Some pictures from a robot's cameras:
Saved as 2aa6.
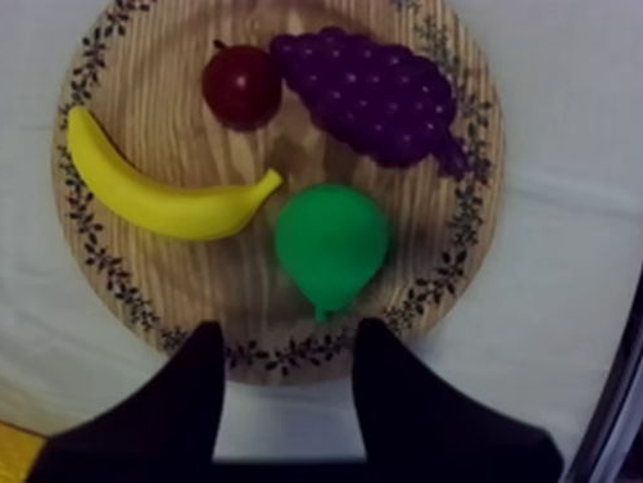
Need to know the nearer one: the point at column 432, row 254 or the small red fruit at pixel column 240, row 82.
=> The small red fruit at pixel column 240, row 82 is the nearer one.
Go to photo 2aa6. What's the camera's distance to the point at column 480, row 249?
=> 33.0cm, roughly.
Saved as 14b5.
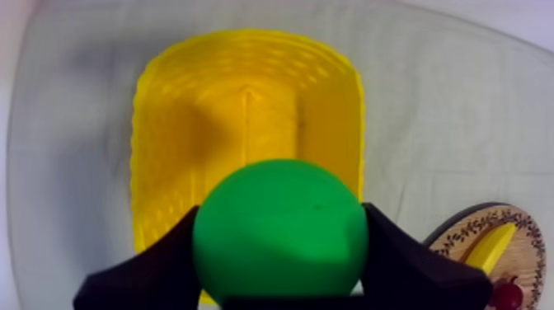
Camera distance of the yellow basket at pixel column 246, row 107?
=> Around 35.3cm.
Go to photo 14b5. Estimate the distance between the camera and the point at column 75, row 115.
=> 34.0cm or so.
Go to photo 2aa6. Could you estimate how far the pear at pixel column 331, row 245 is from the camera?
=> The depth is 29.7cm.
